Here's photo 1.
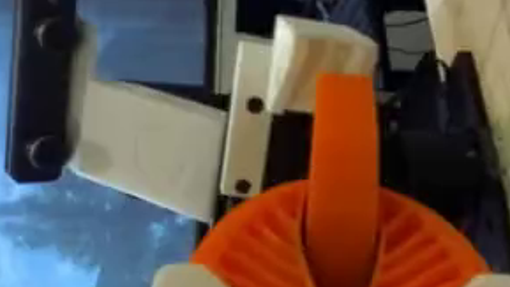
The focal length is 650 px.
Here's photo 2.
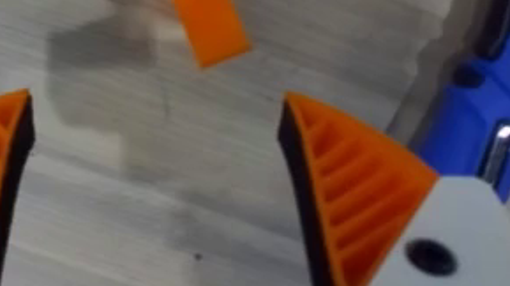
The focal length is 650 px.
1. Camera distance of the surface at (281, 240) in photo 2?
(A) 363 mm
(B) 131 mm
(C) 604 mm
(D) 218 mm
(A) 363 mm
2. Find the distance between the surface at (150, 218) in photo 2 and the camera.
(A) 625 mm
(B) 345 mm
(B) 345 mm
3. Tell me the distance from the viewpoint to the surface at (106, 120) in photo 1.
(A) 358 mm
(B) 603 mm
(A) 358 mm
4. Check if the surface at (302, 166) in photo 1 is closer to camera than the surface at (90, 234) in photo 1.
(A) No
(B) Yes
(B) Yes
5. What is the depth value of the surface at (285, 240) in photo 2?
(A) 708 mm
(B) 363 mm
(B) 363 mm
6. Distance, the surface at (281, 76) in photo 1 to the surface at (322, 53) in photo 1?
23 mm
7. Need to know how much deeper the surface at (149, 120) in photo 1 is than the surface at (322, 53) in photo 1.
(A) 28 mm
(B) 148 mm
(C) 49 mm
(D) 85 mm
(C) 49 mm
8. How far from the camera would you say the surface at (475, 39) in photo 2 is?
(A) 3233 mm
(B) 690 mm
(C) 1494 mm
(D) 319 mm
(D) 319 mm
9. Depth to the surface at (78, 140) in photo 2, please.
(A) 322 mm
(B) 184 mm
(A) 322 mm
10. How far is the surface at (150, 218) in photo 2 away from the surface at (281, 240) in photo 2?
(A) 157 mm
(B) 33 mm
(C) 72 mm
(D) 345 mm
(C) 72 mm
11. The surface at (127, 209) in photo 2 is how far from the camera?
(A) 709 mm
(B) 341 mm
(B) 341 mm
